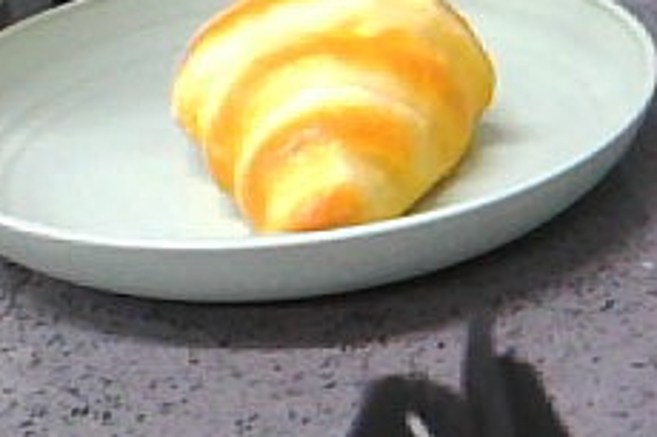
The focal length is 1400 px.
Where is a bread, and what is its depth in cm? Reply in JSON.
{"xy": [335, 92], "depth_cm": 33.1}
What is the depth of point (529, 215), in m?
0.311
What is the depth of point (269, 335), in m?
0.307
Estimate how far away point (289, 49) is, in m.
0.343
